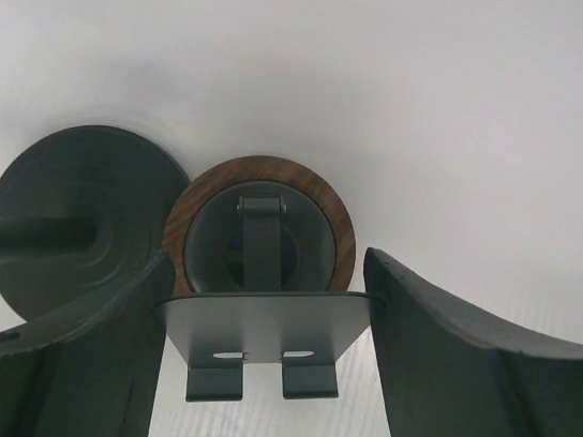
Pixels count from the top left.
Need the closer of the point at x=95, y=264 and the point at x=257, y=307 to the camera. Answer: The point at x=257, y=307.
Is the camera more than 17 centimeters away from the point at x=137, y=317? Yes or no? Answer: No.
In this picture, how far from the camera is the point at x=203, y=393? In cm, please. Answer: 19.2 centimeters.
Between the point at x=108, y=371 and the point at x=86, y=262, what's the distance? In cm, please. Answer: 13.5 centimeters.
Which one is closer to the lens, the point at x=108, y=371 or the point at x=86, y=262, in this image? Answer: The point at x=108, y=371.
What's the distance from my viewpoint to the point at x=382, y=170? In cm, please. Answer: 22.6 centimeters.
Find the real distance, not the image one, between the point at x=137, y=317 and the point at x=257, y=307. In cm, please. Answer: 3.7 centimeters.
